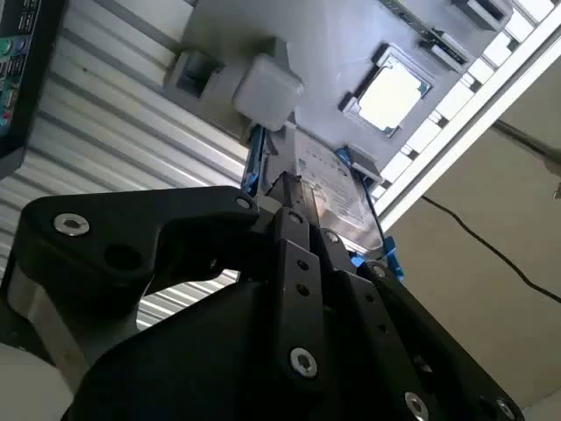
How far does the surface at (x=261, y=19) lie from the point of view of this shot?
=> 27.3 cm.
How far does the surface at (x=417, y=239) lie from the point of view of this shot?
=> 143.4 cm.
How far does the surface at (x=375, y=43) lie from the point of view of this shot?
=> 28.1 cm.
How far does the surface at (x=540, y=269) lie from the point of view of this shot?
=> 153.1 cm.
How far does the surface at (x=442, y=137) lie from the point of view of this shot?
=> 33.6 cm.
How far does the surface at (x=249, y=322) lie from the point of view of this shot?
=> 7.5 cm.
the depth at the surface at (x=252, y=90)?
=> 17.0 cm.
